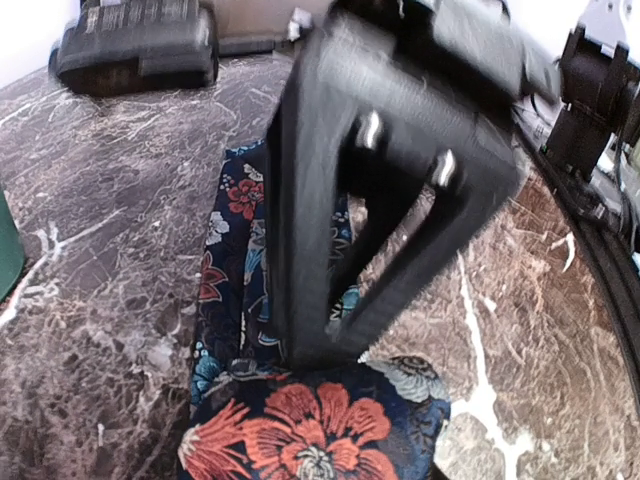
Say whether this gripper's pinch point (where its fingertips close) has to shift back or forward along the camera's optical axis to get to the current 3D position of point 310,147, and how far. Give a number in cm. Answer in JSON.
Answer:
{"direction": "back", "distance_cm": 2.6}

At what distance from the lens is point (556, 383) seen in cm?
12.8

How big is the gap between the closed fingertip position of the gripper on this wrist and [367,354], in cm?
4.4

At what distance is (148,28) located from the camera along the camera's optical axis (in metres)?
0.075

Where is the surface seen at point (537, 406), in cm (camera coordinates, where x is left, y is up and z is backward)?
(-10.2, -7.4, -11.9)

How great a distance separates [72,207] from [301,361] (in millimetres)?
174

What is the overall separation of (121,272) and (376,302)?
0.403 feet

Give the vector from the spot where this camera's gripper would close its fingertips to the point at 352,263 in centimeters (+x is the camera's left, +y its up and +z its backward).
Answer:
(-1.3, 4.6, -3.7)

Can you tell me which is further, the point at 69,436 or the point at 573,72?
the point at 573,72

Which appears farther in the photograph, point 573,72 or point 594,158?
point 594,158

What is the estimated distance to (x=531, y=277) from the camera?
18.0cm

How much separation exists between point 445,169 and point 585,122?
1.029 ft

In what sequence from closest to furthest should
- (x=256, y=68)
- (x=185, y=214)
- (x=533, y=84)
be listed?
1. (x=533, y=84)
2. (x=185, y=214)
3. (x=256, y=68)

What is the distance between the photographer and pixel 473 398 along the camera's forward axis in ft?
0.401

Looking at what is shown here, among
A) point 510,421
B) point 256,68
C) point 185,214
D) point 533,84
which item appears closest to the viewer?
point 533,84

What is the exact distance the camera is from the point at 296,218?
0.234ft

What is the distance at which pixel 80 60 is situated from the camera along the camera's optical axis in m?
0.074

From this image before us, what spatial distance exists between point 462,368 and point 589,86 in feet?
0.929

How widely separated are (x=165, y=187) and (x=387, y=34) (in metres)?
0.164

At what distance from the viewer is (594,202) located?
0.253m

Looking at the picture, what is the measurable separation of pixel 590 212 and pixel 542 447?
0.756 feet

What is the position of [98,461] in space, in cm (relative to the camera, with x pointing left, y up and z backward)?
(7.3, -7.5, -8.5)

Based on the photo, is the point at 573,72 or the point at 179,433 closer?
the point at 179,433

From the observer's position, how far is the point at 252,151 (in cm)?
20.4

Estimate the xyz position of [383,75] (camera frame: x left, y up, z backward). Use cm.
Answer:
(-1.5, 3.5, -6.5)

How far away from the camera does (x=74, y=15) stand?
0.438m

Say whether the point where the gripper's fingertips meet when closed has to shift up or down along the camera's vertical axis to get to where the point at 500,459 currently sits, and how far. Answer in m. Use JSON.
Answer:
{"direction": "down", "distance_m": 0.032}
